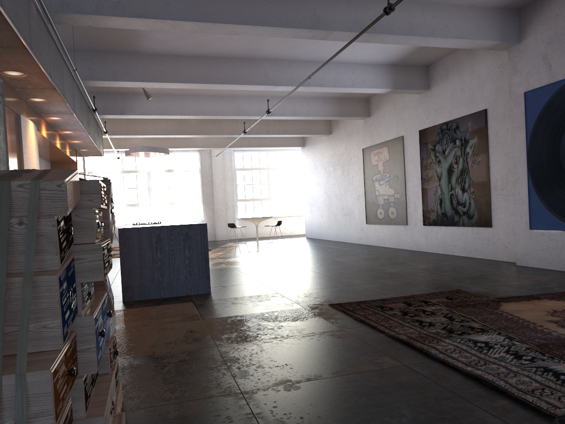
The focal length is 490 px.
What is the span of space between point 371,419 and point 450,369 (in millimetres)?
905

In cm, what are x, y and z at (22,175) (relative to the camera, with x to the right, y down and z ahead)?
(-98, -17, 170)

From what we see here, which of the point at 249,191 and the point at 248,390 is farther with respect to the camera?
the point at 249,191

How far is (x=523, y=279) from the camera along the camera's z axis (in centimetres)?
649

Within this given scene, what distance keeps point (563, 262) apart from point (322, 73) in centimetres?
552

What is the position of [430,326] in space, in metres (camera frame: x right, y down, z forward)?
(1.09, 0.89, 4.20)

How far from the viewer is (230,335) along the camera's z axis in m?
4.31

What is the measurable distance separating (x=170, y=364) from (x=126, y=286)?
10.3 ft

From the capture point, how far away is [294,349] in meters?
3.76

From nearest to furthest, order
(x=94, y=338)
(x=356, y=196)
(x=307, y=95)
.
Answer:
(x=94, y=338) < (x=307, y=95) < (x=356, y=196)

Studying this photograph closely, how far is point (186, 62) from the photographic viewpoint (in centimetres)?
883

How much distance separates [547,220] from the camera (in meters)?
7.23

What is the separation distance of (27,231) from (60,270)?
0.19 meters

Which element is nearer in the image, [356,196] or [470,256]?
[470,256]

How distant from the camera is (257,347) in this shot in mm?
3879

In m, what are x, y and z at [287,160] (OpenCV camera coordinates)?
(-0.69, -2.72, 21.57)

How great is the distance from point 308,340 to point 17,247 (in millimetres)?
2757

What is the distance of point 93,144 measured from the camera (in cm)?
1055

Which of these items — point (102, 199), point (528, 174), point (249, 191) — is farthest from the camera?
point (249, 191)

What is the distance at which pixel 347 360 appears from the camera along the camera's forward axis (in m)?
3.43

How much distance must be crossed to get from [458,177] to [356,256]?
272 centimetres

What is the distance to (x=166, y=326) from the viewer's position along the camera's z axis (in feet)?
15.8

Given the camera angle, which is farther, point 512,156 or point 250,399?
point 512,156
